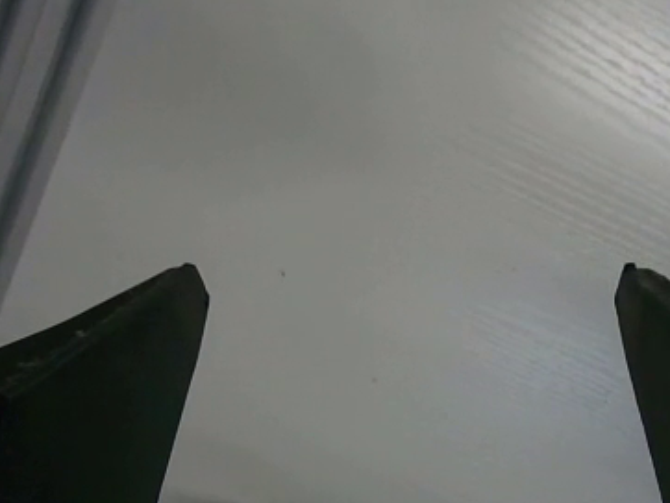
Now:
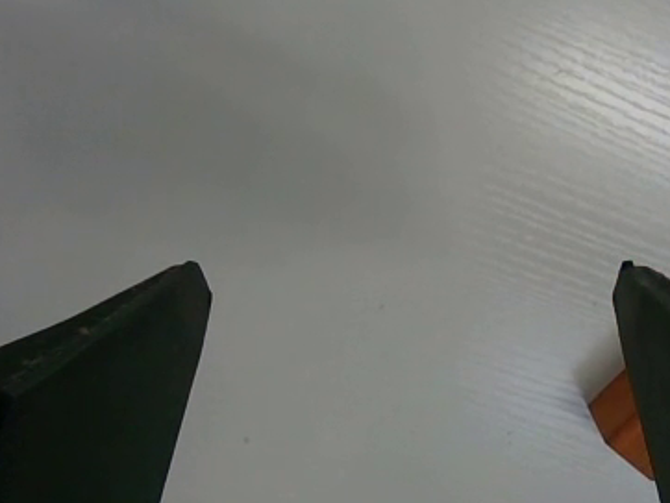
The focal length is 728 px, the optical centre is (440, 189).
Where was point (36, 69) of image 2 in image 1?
[231, 27]
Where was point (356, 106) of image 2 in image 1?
[519, 89]
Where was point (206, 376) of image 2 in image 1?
[347, 320]
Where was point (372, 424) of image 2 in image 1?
[489, 374]
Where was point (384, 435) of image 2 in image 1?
[497, 385]
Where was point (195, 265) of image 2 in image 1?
on the gripper
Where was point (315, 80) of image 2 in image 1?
[486, 62]
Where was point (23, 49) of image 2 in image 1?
[222, 7]
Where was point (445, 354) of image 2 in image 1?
[563, 317]
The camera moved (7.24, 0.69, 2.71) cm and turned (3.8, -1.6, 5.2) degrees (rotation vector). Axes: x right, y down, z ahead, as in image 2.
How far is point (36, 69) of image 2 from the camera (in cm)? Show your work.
Match in image 1: (231, 27)
Lens distortion: small
With the camera's turn undone = (231, 27) rotated by (-3.8, 1.6, -5.2) degrees = (244, 96)
Shift in x = 244 − 36 = 208 px
Pixels from centre = 244 − 440 = -196 px
Depth = (focal length × move right − pixels from centre × move ahead) ÷ shift = (728 × 7.24 − (-196) × 2.71) ÷ 208 = (5270.72 − (-531.16)) ÷ 208 = 5801.88 ÷ 208 = 27.9 cm
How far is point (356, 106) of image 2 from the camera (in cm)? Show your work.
Match in image 1: (519, 89)
Lens distortion: small
With the camera's turn undone = (519, 89) rotated by (-3.8, 1.6, -5.2) degrees = (532, 130)
Shift in x = 532 − 356 = 176 px
Pixels from centre = 532 − 440 = 92 px
Depth = (focal length × move right − pixels from centre × move ahead) ÷ shift = (728 × 7.24 − 92 × 2.71) ÷ 176 = (5270.72 − 249.32) ÷ 176 = 5021.4 ÷ 176 = 28.5 cm
